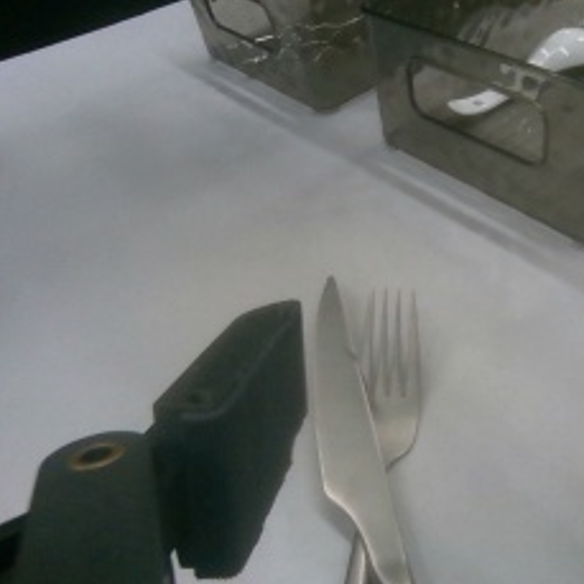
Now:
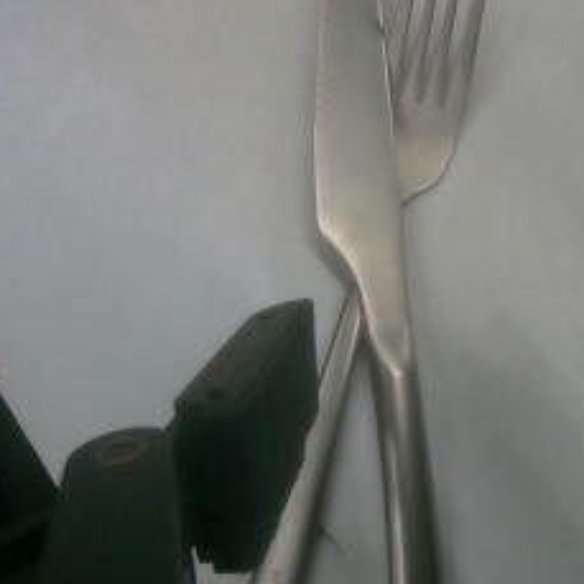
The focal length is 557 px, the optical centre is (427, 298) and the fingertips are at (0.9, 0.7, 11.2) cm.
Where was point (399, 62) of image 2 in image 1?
[369, 374]
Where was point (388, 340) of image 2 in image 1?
[389, 571]
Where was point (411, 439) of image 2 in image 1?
out of view
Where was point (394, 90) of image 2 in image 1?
[368, 392]
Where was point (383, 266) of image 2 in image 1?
[378, 513]
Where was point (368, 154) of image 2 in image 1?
[356, 436]
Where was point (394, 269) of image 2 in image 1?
[387, 514]
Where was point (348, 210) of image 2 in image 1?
[346, 475]
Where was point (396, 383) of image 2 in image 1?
out of view
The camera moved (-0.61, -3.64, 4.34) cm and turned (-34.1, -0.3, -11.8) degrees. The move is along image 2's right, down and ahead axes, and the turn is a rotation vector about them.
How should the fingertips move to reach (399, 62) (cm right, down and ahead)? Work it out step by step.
Same point in image 1: (369, 374)
Lens distortion: small
Corrected for the turn = (369, 374) rotated by (34.1, 0.3, 11.8) degrees = (387, 9)
Disparity in y = 9 - 62 = -53 px
Pixels from centre = 9 - 298 = -289 px
Depth = (focal length × move down - pixels from centre × move ahead) / disparity = (557 × (-3.64) - (-289) × 4.34) / (-53) = (-2027.48 - (-1254.26)) / (-53) = -773.22 / (-53) = 14.6 cm
Right of the camera = (x - centre x) × depth / focal length = (399 - 427) × 14.6 / 557 = -0.7 cm
Down from the camera = (y - centre y) × depth / focal length = (62 - 298) × 14.6 / 557 = -6.2 cm
From the fingertips = (right, down, depth) - fingertips = (-0.7, -6.2, 14.6) - (0.9, 0.7, 11.2) = (-1.6, -6.9, 3.4) cm
Between the fingers? no
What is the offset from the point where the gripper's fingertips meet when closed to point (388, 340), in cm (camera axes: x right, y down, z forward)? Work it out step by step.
Same point in image 1: (389, 571)
Lens distortion: small
Corrected for the turn = (389, 571) rotated by (34.1, 0.3, 11.8) degrees = (378, 210)
Disparity in y = 210 - 340 = -130 px
Pixels from centre = 210 - 298 = -88 px
Depth = (focal length × move down - pixels from centre × move ahead) / disparity = (557 × (-3.64) - (-88) × 4.34) / (-130) = (-2027.48 - (-381.92)) / (-130) = -1645.56 / (-130) = 12.7 cm
Right of the camera = (x - centre x) × depth / focal length = (388 - 427) × 12.7 / 557 = -0.9 cm
Down from the camera = (y - centre y) × depth / focal length = (340 - 298) × 12.7 / 557 = 1.0 cm
From the fingertips = (right, down, depth) - fingertips = (-0.9, 1.0, 12.7) - (0.9, 0.7, 11.2) = (-1.8, 0.3, 1.5) cm
Between the fingers? maybe
